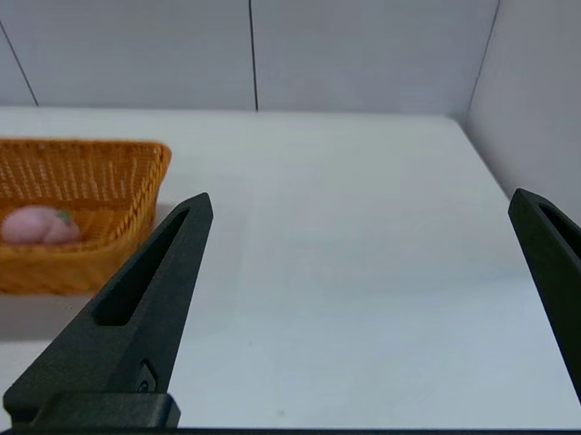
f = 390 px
| the point at (245, 171) distance from viewpoint | 0.533 m |
| the point at (428, 283) depth | 0.366 m |
| excess range of the point at (451, 142) relative to the point at (318, 341) | 0.278 m |
